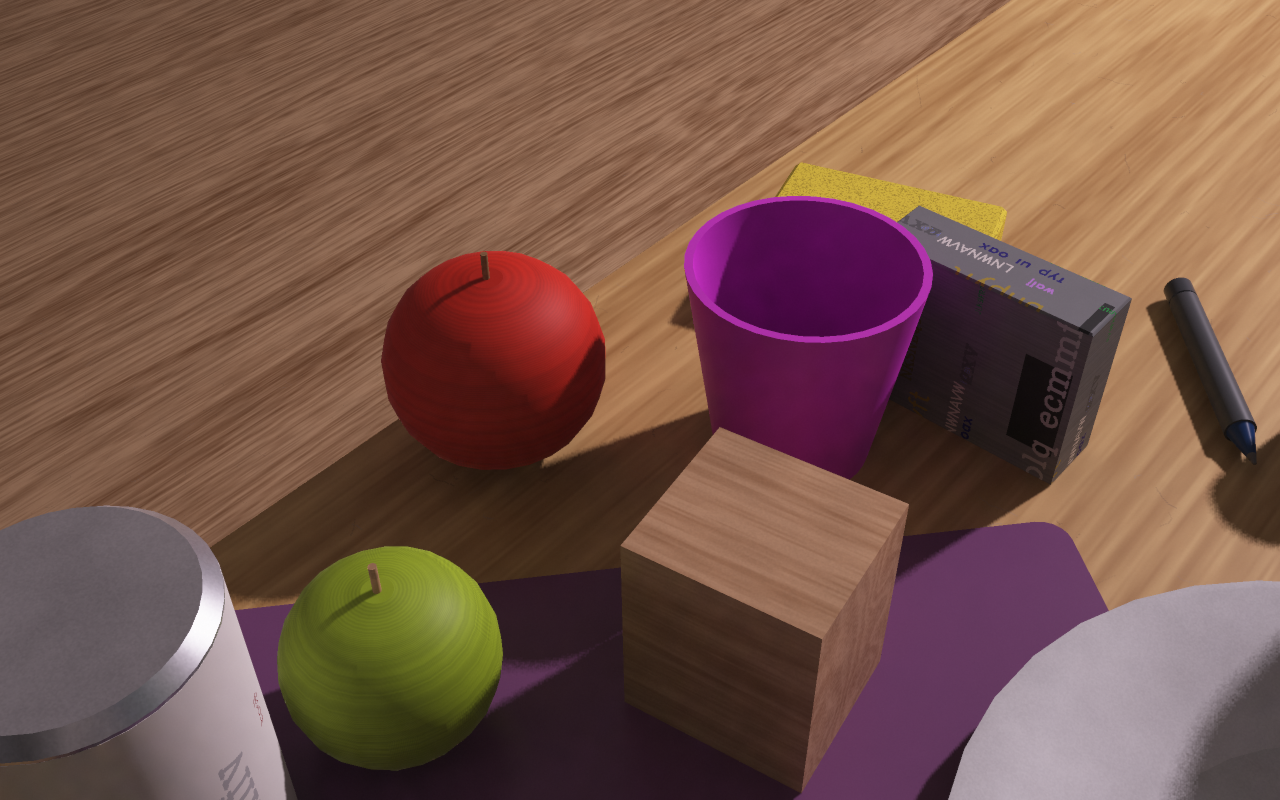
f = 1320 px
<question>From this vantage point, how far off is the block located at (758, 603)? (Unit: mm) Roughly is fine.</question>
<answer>about 349 millimetres</answer>
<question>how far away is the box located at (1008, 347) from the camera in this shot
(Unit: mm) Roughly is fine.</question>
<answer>about 464 millimetres</answer>
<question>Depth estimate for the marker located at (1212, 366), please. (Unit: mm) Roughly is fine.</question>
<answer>about 517 millimetres</answer>
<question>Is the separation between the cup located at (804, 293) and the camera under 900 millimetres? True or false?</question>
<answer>true</answer>
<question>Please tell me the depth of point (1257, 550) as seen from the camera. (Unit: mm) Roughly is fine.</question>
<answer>about 460 millimetres</answer>
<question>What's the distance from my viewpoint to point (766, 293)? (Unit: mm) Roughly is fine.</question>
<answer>about 497 millimetres</answer>
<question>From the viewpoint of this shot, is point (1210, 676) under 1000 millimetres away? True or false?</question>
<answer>true</answer>
